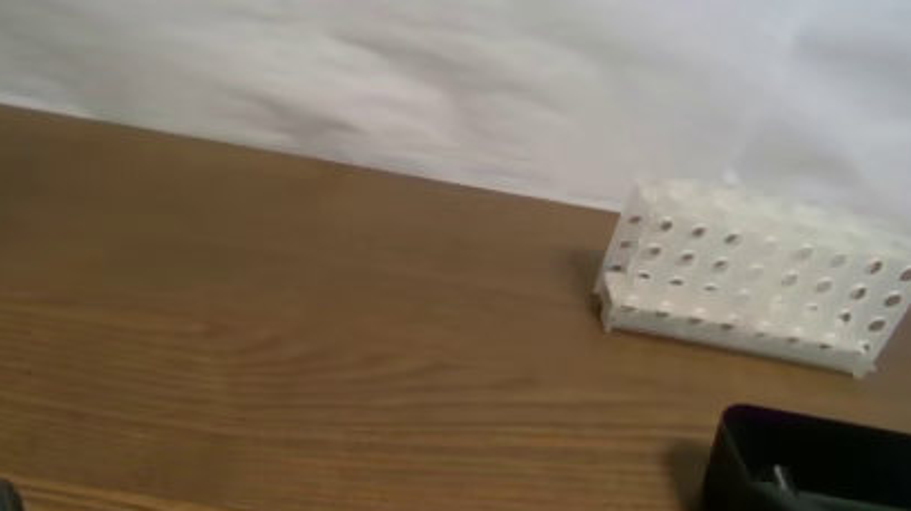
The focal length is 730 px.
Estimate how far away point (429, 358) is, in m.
0.420
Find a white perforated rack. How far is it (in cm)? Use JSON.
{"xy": [742, 271], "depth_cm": 46.1}
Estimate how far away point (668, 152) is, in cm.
62.1
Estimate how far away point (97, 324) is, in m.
0.399
